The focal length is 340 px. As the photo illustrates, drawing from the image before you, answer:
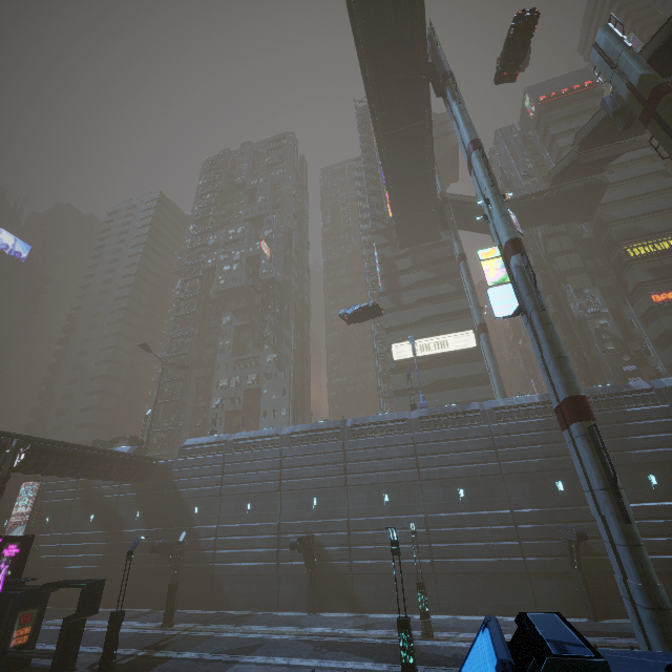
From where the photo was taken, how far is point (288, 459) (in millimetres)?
30203

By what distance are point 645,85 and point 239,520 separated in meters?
43.0

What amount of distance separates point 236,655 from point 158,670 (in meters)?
3.70

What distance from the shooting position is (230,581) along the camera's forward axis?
27.4 metres

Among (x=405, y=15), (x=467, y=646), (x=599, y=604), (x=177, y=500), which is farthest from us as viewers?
(x=177, y=500)

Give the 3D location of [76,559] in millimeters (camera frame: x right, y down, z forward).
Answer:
(-24968, 21437, 32281)

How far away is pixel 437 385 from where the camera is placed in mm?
41969

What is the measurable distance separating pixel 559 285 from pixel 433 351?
59.1 ft

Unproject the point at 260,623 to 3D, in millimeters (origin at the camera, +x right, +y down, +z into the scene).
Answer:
(-5104, 19524, 22844)

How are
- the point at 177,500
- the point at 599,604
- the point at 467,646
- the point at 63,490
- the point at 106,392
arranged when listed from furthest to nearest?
the point at 106,392
the point at 63,490
the point at 177,500
the point at 599,604
the point at 467,646

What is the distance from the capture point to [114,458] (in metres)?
29.9

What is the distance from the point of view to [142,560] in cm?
3025

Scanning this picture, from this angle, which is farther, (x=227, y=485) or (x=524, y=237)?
(x=524, y=237)

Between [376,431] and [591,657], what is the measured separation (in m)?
26.2

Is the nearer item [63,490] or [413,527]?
[413,527]

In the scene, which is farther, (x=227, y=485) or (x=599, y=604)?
(x=227, y=485)

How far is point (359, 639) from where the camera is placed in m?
18.8

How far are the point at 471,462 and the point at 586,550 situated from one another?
8.12m

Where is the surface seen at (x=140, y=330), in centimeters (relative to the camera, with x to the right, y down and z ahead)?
(-4298, -127, 7375)

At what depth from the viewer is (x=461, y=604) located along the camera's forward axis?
2242 centimetres

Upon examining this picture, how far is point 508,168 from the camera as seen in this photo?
2069 inches

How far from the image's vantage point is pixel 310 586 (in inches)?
977

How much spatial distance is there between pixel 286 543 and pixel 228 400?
28.7 m
